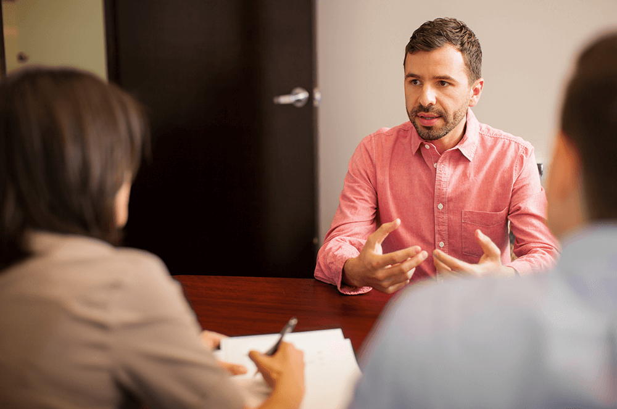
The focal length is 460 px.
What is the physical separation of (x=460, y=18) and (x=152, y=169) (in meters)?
1.81

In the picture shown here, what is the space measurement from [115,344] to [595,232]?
1.53 feet

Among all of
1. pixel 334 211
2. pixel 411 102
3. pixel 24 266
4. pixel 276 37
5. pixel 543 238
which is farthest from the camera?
pixel 334 211

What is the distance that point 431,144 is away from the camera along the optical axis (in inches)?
60.9

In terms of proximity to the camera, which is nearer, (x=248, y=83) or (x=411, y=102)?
(x=411, y=102)

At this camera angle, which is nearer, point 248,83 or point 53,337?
point 53,337

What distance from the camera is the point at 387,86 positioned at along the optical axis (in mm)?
2551

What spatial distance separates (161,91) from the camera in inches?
92.1

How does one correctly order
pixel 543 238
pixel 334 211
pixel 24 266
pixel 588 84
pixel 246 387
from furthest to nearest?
pixel 334 211 > pixel 543 238 > pixel 246 387 > pixel 24 266 > pixel 588 84

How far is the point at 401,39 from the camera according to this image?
250cm

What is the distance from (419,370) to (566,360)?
11 cm

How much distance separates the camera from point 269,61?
2.17 meters

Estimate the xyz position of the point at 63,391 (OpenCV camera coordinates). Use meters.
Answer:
(-0.25, 0.19, 0.47)

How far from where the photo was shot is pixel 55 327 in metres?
0.46

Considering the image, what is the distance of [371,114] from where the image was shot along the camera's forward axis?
2.59 metres

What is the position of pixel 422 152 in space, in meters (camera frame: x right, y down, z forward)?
(0.39, -0.18, 1.56)

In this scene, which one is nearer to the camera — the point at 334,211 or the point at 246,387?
the point at 246,387

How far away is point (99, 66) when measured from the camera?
253 cm

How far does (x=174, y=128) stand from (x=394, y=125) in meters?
1.20

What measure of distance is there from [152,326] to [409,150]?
49.0 inches

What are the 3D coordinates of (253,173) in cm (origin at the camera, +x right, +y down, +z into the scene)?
(-27, -16, 228)

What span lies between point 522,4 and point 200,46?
1.67m

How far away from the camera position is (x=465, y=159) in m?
1.52
